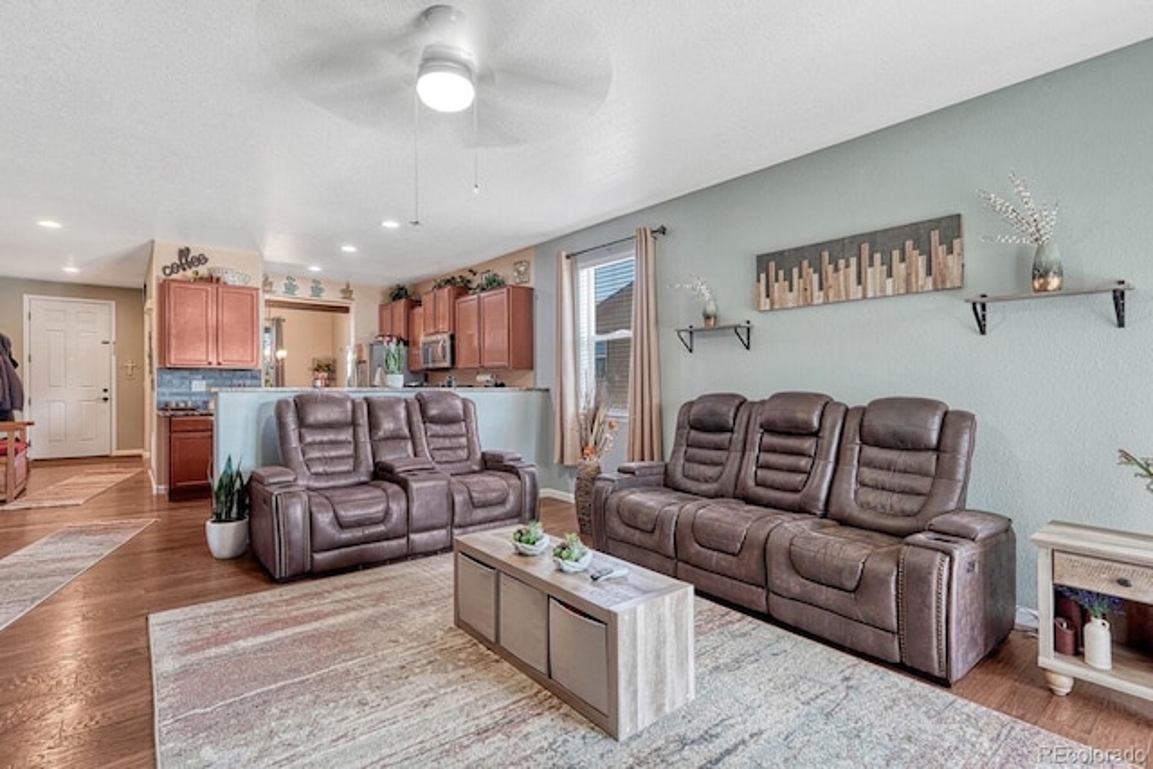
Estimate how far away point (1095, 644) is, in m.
2.104
